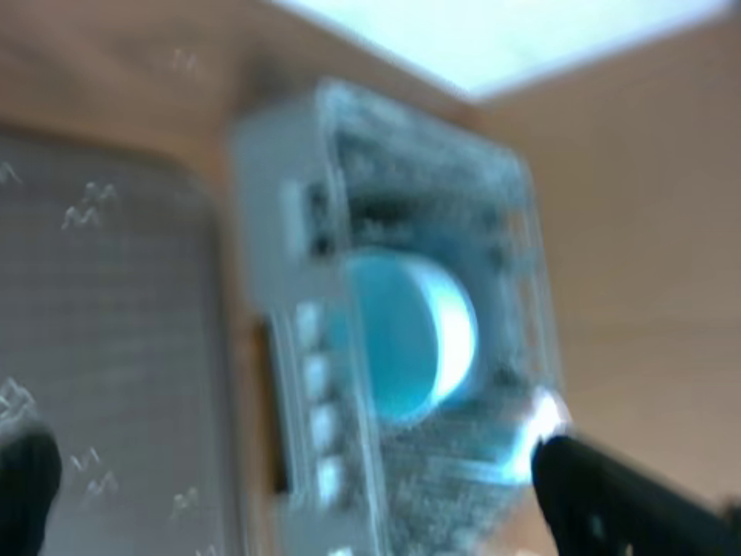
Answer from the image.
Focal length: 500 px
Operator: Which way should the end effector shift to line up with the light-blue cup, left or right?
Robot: right
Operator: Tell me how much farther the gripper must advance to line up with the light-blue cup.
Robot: roughly 329 mm
